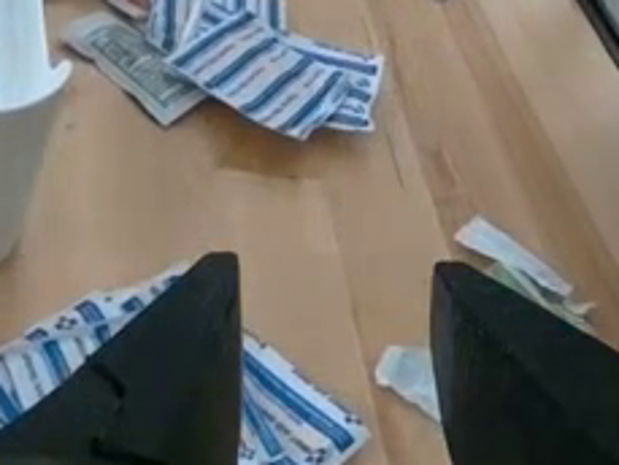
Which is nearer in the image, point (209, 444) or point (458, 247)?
point (209, 444)

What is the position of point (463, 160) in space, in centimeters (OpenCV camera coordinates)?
(6.5, -3.1, 37.6)

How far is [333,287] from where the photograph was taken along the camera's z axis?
311mm

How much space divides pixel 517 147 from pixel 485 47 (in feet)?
0.23

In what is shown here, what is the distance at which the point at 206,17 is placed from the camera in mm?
367

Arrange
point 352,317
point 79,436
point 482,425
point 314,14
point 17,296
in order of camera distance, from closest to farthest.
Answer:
1. point 79,436
2. point 482,425
3. point 17,296
4. point 352,317
5. point 314,14

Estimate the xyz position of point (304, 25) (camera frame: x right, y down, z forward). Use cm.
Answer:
(-0.3, -9.7, 40.2)

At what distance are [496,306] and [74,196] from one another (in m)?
0.23

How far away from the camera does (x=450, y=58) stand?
1.388 feet

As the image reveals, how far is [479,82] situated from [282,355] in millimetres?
193

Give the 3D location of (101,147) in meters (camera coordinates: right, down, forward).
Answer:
(-0.076, -0.031, 0.316)

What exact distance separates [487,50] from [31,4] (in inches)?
9.59

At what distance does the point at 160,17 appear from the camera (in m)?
0.36

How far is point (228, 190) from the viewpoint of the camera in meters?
0.32

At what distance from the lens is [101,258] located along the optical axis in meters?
0.29

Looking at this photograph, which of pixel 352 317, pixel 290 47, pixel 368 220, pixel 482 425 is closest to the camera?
pixel 482 425

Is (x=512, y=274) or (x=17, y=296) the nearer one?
(x=17, y=296)

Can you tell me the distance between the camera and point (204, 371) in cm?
7.7

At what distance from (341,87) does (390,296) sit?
0.10 meters

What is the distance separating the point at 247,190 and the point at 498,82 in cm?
15.9

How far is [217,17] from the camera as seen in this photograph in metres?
0.37

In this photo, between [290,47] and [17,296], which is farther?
[290,47]

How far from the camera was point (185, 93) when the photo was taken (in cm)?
34.3
